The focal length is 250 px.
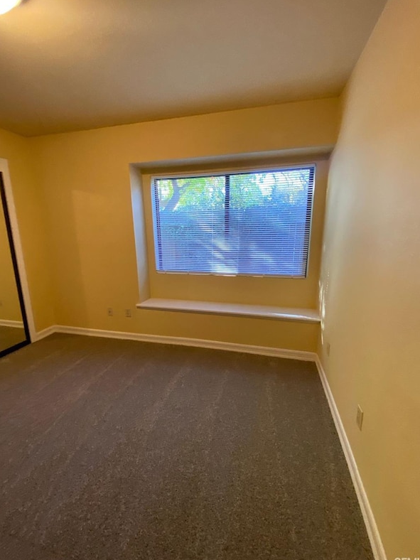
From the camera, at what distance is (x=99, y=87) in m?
2.01

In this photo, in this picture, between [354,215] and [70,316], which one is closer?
[354,215]

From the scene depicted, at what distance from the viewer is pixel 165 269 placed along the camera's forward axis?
3.37 m

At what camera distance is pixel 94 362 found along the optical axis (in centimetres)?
272

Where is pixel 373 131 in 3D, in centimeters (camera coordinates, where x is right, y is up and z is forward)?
(92, 83, 142)

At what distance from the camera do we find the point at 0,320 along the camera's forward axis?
3380 millimetres

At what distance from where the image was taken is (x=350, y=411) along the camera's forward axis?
5.16ft

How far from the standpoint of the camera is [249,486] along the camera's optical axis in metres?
1.40

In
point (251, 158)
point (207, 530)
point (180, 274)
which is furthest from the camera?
point (180, 274)

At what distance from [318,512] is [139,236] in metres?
2.94

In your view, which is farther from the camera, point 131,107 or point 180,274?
point 180,274

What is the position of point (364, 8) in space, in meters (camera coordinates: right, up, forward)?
(0.82, 1.44, 1.35)

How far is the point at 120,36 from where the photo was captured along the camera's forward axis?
1.50 m

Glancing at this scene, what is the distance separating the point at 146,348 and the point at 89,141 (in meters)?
2.59

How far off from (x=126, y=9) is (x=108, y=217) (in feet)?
6.68

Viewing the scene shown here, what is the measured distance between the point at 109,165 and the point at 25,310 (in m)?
2.17

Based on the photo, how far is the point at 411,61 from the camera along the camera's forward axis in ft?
3.41

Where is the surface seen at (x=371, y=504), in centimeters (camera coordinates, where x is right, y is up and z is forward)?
(78, -109, 121)

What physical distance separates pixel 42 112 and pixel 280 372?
11.5 feet

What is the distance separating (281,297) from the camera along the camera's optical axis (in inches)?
119

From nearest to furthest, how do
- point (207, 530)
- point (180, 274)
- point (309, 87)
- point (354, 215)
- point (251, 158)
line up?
1. point (207, 530)
2. point (354, 215)
3. point (309, 87)
4. point (251, 158)
5. point (180, 274)

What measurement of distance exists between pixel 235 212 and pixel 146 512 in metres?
2.71

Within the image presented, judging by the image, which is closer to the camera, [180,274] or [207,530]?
[207,530]
